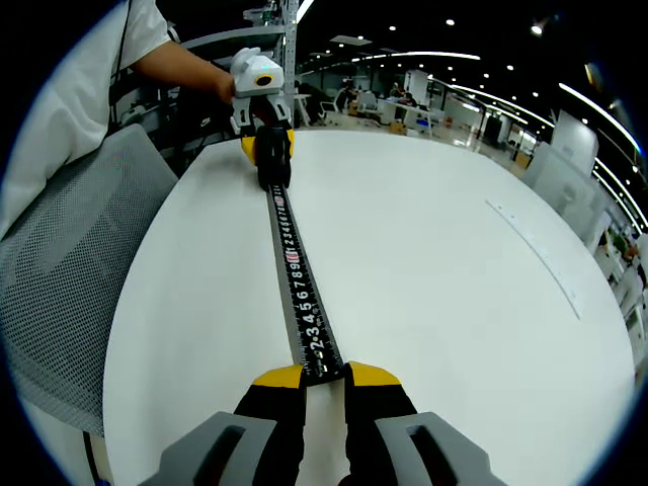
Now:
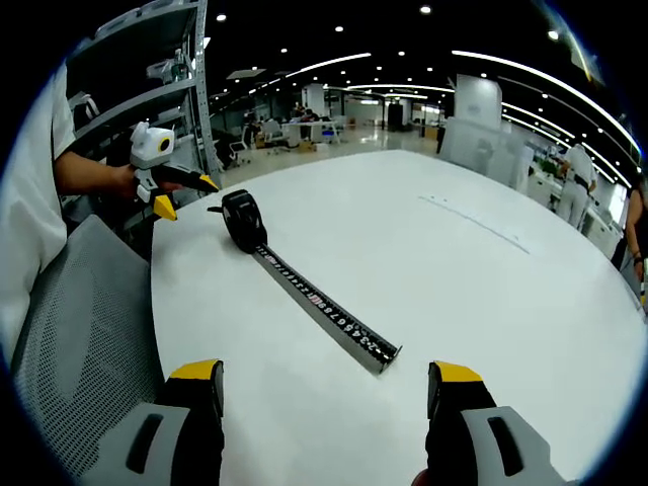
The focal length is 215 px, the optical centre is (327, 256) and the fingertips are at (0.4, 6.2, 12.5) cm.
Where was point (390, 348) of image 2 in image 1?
[336, 359]
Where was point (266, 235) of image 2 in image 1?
[289, 176]
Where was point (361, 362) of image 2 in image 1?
[293, 357]
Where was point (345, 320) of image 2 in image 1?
[308, 295]
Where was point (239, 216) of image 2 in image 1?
[267, 147]
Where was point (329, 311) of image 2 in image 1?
[298, 276]
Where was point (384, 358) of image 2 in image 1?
[318, 371]
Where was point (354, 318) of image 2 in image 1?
[319, 298]
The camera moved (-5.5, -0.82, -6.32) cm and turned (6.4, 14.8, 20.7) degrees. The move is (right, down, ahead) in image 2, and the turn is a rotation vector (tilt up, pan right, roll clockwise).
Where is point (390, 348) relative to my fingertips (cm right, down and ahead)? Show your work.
Same point in image 1: (336, 359)
Lens distortion: small
With the camera's turn undone = (336, 359) rotated by (-6.4, -14.8, -20.7) degrees = (323, 389)
Shift in x = 323 - 390 = -67 px
Pixels from centre = 323 - 327 = -4 px
Depth = (focal length × move right - pixels from centre × move ahead) / shift = (215 × (-5.5) - (-4) × (-6.32)) / (-67) = (-1182.5 - 25.28) / (-67) = -1207.78 / (-67) = 18.0 cm
Right of the camera ≈ 5.8 cm
Down from the camera ≈ 8.5 cm
Offset = (right, down, depth) - fingertips = (5.8, 8.5, 18.0) - (0.4, 6.2, 12.5) = (5.4, 2.3, 5.5) cm
Would closing now pinch that exact spot? no
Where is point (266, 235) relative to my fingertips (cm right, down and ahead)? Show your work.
Same point in image 1: (289, 176)
Lens distortion: small
With the camera's turn undone = (289, 176) rotated by (-6.4, -14.8, -20.7) degrees = (207, 225)
Shift in x = 207 - 266 = -59 px
Pixels from centre = 207 - 327 = -120 px
Depth = (focal length × move right - pixels from centre × move ahead) / shift = (215 × (-5.5) - (-120) × (-6.32)) / (-59) = (-1182.5 - 758.4) / (-59) = -1940.9 / (-59) = 32.9 cm
Right of the camera ≈ -9.6 cm
Down from the camera ≈ -3.4 cm
Offset = (right, down, depth) - fingertips = (-9.6, -3.4, 32.9) - (0.4, 6.2, 12.5) = (-10.0, -9.6, 20.4) cm
Would closing now pinch that exact spot? no
